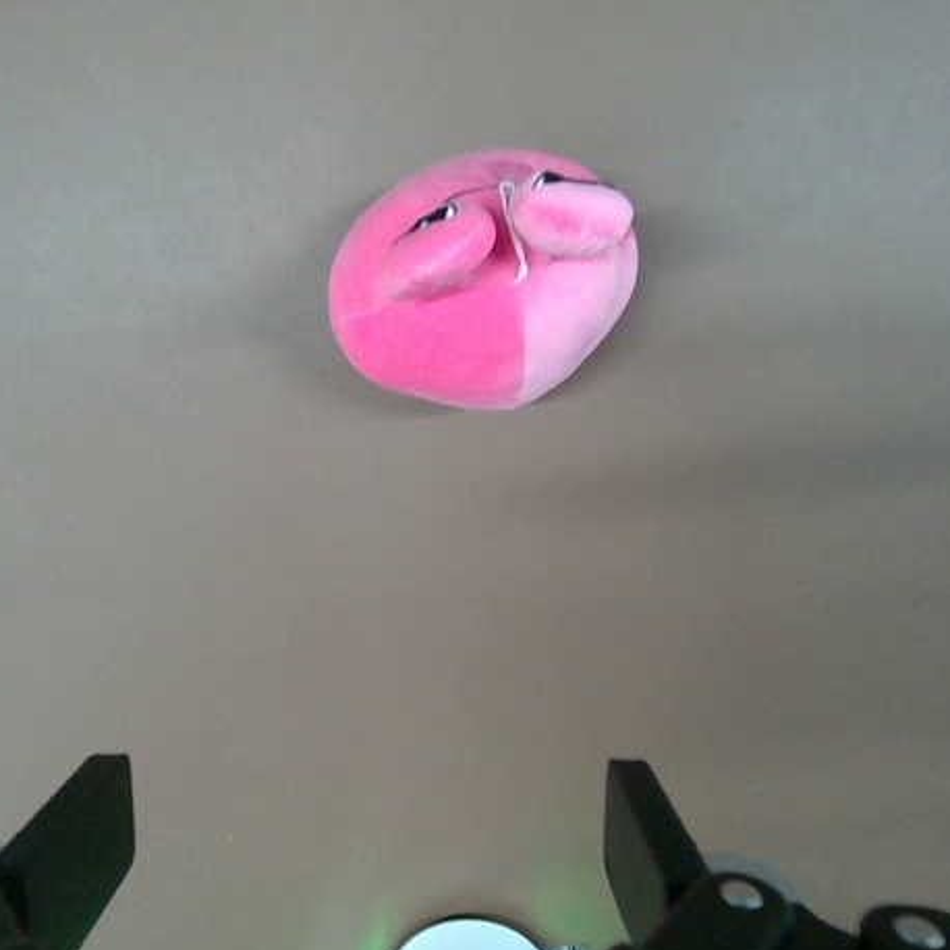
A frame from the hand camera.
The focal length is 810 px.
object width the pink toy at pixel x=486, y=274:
17cm.
